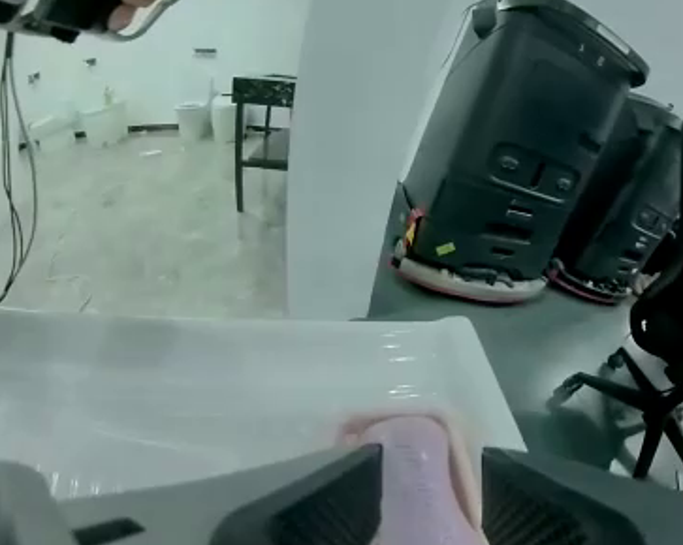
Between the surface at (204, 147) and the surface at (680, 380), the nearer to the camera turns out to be the surface at (680, 380).
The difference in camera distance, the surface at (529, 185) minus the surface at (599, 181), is -19.0 cm.
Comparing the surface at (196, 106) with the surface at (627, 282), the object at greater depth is the surface at (196, 106).
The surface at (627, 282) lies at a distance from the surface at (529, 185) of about 109.9 cm.
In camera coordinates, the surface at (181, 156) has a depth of 277.2 cm.
